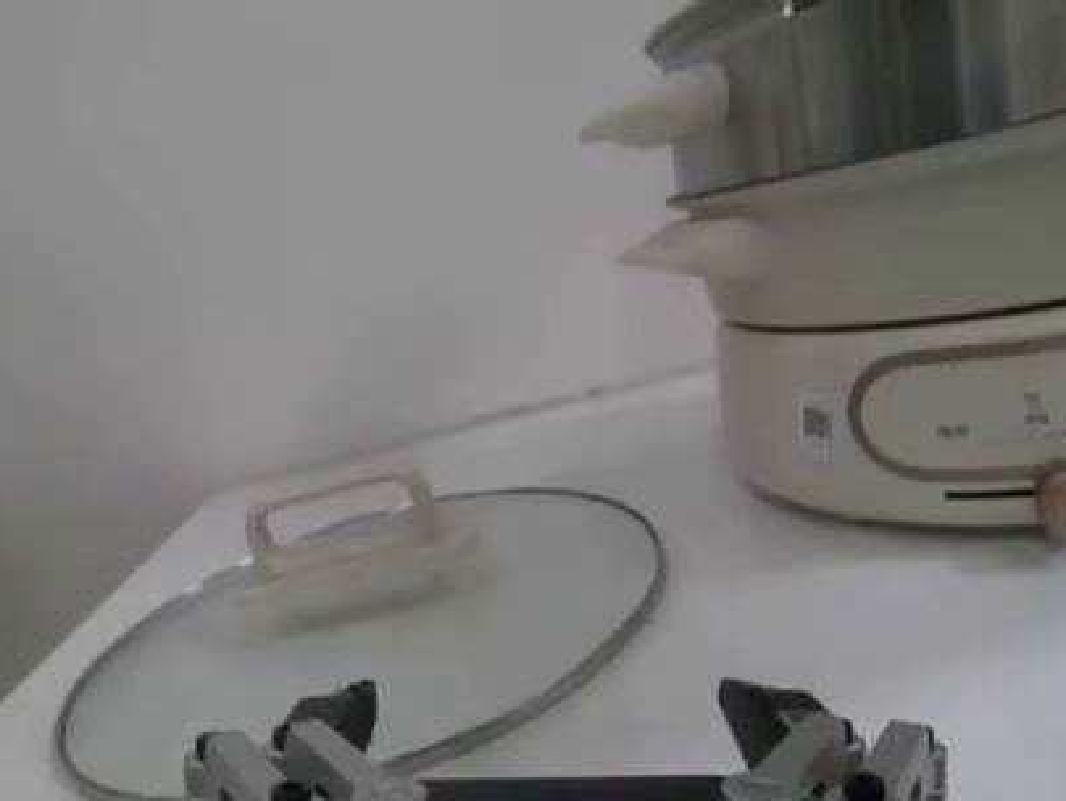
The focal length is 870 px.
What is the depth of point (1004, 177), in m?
0.282
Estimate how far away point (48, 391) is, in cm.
74.9
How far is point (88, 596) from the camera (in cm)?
81.0
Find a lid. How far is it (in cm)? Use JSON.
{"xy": [472, 596], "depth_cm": 41.0}
